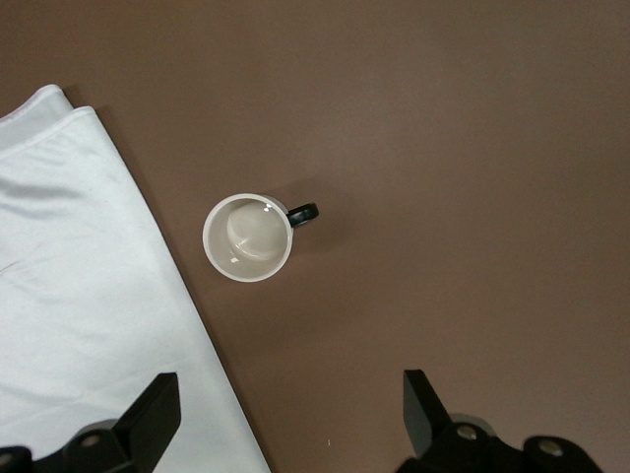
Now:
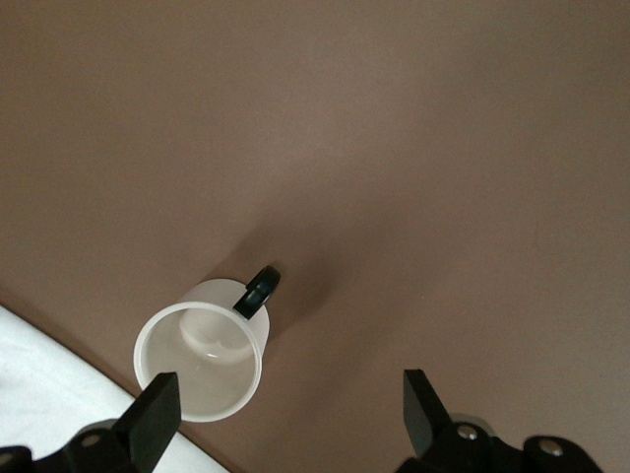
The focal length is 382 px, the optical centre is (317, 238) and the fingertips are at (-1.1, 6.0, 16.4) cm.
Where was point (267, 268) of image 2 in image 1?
[312, 204]
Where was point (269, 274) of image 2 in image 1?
[314, 207]
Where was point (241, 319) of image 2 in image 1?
[289, 224]
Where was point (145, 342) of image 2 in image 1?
[214, 215]
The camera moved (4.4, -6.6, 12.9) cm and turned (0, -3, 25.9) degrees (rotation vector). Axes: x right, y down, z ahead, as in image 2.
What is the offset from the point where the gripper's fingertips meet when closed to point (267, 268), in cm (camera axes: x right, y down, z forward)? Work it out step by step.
In image 1: (312, 204)
Lens distortion: small
With the camera's turn undone = (312, 204) rotated by (0, 3, -25.9) degrees = (317, 205)
Disparity in y = 205 - 268 = -63 px
Pixels from centre = 205 - 238 = -33 px
Depth = (focal length * move down - pixels from centre * move ahead) / disparity = (382 * (-6.6) - (-33) * 12.9) / (-63) = (-2521.2 - (-425.7)) / (-63) = -2095.5 / (-63) = 33.3 cm
Right of the camera = (x - centre x) * depth / focal length = (267 - 317) * 33.3 / 382 = -4.4 cm
Down from the camera = (y - centre y) * depth / focal length = (268 - 238) * 33.3 / 382 = 2.6 cm
Offset = (right, down, depth) - fingertips = (-4.4, 2.6, 33.3) - (-1.1, 6.0, 16.4) = (-3.3, -3.4, 16.9) cm
Between the fingers? no
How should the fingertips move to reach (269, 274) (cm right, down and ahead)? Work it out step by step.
In image 1: (314, 207)
Lens distortion: small
With the camera's turn undone = (314, 207) rotated by (0, 3, -25.9) degrees = (320, 207)
Disparity in y = 207 - 274 = -67 px
Pixels from centre = 207 - 238 = -31 px
Depth = (focal length * move down - pixels from centre * move ahead) / disparity = (382 * (-6.6) - (-31) * 12.9) / (-67) = (-2521.2 - (-399.9)) / (-67) = -2121.3 / (-67) = 31.7 cm
Right of the camera = (x - centre x) * depth / focal length = (269 - 317) * 31.7 / 382 = -4.0 cm
Down from the camera = (y - centre y) * depth / focal length = (274 - 238) * 31.7 / 382 = 3.0 cm
Offset = (right, down, depth) - fingertips = (-4.0, 3.0, 31.7) - (-1.1, 6.0, 16.4) = (-2.9, -3.0, 15.3) cm
Between the fingers? no
